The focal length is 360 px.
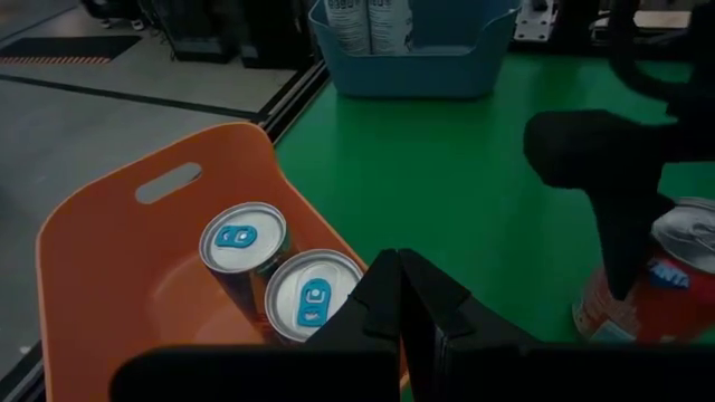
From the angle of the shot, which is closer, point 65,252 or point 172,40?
point 65,252

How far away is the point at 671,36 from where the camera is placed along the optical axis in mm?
519

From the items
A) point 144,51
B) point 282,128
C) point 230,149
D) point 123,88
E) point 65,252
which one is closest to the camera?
point 65,252

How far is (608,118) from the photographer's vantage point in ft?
0.536

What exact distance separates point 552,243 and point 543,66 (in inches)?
13.46

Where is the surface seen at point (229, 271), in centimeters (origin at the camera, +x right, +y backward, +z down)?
(-7.0, -19.3, 3.6)

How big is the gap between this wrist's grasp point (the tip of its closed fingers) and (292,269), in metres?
0.095

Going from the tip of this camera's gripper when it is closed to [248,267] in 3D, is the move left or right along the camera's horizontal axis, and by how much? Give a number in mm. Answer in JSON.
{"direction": "left", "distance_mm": 70}

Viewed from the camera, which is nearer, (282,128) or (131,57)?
(282,128)

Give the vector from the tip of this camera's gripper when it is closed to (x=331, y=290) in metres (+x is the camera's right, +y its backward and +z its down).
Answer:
(-0.024, -0.070, 0.024)

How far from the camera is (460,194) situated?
1.297 ft

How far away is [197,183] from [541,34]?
0.566 metres

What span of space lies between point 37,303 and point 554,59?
1879 mm

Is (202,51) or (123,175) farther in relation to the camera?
(202,51)

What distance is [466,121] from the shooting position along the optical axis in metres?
0.483

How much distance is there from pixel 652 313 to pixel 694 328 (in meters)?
0.022

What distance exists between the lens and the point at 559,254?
331mm

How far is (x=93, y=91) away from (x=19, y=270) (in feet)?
5.337

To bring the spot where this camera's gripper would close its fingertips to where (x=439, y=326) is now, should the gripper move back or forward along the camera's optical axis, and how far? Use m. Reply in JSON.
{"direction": "back", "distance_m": 0.046}

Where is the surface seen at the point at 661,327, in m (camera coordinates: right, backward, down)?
(0.179, -0.212, 0.073)

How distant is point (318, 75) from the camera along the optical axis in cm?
59.1

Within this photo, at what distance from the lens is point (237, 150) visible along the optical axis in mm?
334

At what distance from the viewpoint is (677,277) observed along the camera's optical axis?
0.625 feet

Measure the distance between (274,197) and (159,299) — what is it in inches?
5.62

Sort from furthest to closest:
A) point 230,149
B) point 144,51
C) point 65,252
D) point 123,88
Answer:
point 144,51, point 123,88, point 230,149, point 65,252

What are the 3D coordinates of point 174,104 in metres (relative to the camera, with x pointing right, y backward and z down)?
(-1.204, -2.338, -0.649)

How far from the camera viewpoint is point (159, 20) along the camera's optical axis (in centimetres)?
268.7
